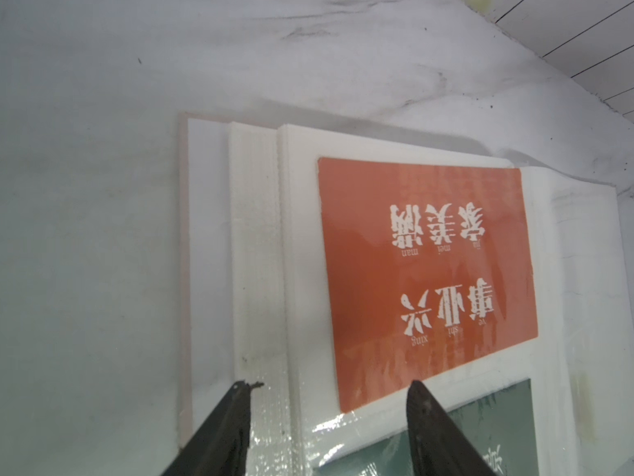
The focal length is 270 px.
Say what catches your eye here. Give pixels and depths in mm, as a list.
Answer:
- orange card (426, 280): 135 mm

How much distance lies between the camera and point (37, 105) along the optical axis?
0.303 feet

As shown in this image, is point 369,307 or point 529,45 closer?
point 369,307

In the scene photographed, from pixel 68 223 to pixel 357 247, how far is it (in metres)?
0.105

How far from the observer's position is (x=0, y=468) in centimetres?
8.2

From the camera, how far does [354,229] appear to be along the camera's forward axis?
0.121 meters

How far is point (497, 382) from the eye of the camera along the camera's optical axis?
150mm

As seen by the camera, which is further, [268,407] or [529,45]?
[529,45]

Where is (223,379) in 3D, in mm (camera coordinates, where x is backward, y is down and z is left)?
(-109, 52, 36)

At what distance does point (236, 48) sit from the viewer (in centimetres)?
12.4

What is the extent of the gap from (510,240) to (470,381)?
82 millimetres

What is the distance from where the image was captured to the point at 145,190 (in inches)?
4.07

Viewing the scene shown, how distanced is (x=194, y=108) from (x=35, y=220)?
64 millimetres

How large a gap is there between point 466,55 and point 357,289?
0.618 ft

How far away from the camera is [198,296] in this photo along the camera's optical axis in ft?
0.354

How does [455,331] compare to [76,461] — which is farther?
[455,331]

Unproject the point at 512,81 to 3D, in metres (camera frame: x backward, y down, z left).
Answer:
(-0.221, -0.120, -0.159)

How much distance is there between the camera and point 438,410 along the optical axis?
77 millimetres
